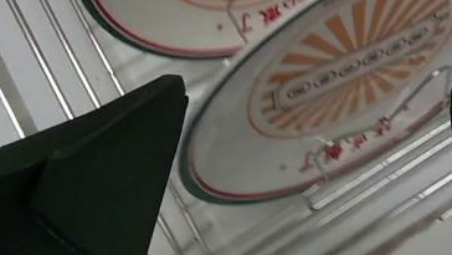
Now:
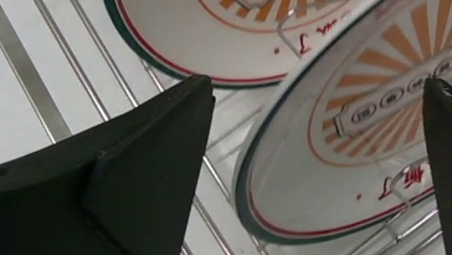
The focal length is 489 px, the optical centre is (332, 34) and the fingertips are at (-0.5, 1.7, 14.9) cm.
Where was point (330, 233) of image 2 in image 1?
[256, 197]
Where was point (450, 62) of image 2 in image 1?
[377, 54]
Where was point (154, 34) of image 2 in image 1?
out of view
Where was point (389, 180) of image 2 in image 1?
[310, 155]
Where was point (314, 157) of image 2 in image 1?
[250, 126]
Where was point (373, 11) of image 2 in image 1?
[321, 2]
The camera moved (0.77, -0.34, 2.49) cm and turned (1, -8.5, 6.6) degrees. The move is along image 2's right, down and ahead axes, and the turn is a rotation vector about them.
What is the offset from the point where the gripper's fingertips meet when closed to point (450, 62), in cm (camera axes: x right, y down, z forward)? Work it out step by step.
Match in image 1: (377, 54)
Lens distortion: small
With the camera's turn undone = (377, 54) rotated by (-1, 8.5, -6.6) degrees = (454, 53)
Parallax in y = 53 − 62 = -9 px, too small to triangulate
Depth by eye ≈ 19.9 cm
Right of the camera = (x − centre x) × depth / focal length = (450 − 332) × 19.9 / 489 = 4.8 cm
Down from the camera = (y − centre y) × depth / focal length = (62 − 34) × 19.9 / 489 = 1.1 cm
Offset = (right, down, depth) − fingertips = (4.8, 1.1, 19.9) − (-0.5, 1.7, 14.9) = (5.3, -0.6, 5.0) cm
Between the fingers? no
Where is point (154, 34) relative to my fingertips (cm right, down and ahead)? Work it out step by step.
Match in image 1: out of view, so can't triangulate
Depth by eye ≈ 19.7 cm
Right of the camera = (x − centre x) × depth / focal length = (154 − 332) × 19.7 / 489 = -7.2 cm
Down from the camera = (y − centre y) × depth / focal length = (34 − 34) × 19.7 / 489 = 0.0 cm
Offset = (right, down, depth) − fingertips = (-7.2, 0.0, 19.7) − (-0.5, 1.7, 14.9) = (-6.7, -1.7, 4.8) cm
Between the fingers? no
